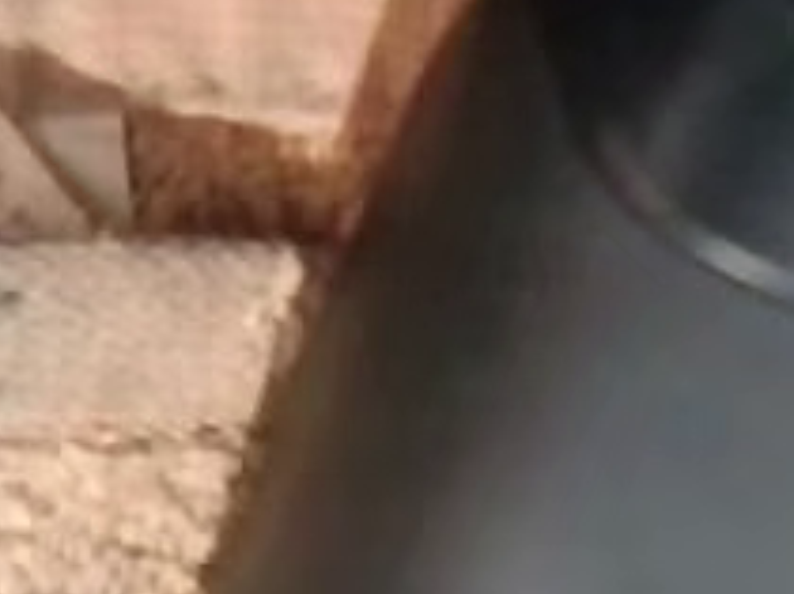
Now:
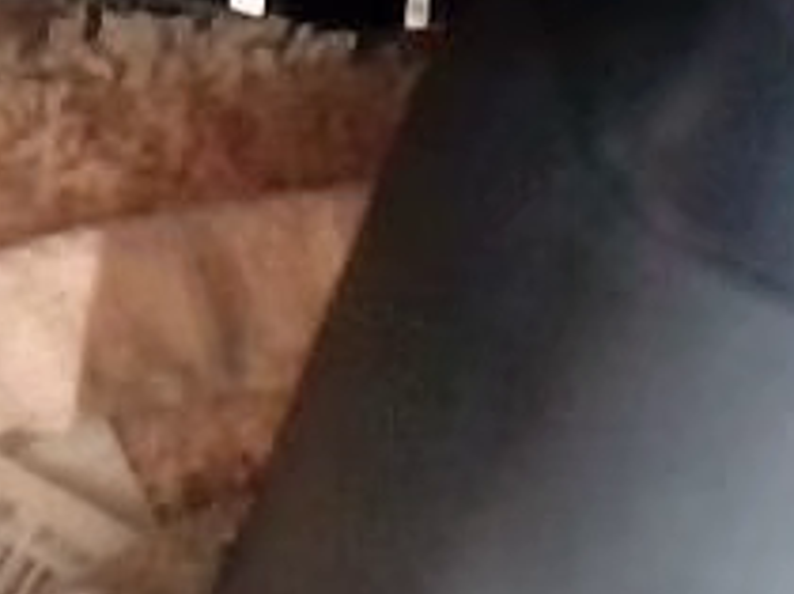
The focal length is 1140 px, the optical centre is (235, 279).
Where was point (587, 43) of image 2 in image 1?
on the gripper
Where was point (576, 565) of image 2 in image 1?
moved
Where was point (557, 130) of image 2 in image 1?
on the gripper
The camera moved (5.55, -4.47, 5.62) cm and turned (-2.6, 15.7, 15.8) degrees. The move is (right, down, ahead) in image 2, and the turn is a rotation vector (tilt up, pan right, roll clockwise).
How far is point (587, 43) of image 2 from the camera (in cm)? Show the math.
In image 1: it moves with the camera, so can't triangulate
Estimated depth ~ 6.2 cm
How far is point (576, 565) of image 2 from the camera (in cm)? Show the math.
In image 1: it moved, so can't triangulate
Estimated depth ~ 6.4 cm
